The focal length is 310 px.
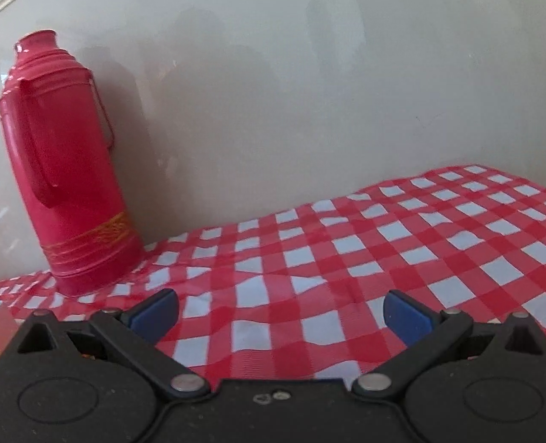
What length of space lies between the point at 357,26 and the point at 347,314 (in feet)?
1.39

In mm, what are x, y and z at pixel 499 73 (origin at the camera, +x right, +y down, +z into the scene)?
(435, -284, 442)

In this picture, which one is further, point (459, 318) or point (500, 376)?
point (459, 318)

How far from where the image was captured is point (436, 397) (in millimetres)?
48

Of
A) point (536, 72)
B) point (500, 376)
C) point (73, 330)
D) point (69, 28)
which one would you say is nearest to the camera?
point (500, 376)

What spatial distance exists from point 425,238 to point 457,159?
0.28 metres

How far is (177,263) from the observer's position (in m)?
0.39

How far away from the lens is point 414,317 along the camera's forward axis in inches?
3.98

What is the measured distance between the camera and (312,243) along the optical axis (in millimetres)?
362

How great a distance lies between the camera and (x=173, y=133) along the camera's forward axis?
45.8 centimetres

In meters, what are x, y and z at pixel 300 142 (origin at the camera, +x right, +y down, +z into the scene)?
(0.042, -0.121, 0.476)

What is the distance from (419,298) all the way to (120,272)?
35.9cm

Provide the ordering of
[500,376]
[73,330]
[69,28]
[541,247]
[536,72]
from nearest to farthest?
[500,376], [73,330], [541,247], [69,28], [536,72]

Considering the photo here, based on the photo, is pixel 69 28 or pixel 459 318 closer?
pixel 459 318

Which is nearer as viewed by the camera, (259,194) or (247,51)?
(247,51)

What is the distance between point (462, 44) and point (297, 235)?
45.6cm

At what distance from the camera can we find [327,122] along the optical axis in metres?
0.47

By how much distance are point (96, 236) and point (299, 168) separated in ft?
1.03

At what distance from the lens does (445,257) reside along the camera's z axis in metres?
0.27

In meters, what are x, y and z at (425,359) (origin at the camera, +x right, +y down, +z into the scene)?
(0.035, 0.032, 0.062)

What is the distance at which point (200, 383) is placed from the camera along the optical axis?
0.06m

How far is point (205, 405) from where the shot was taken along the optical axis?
0.05 meters

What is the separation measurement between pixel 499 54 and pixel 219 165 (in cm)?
57.1
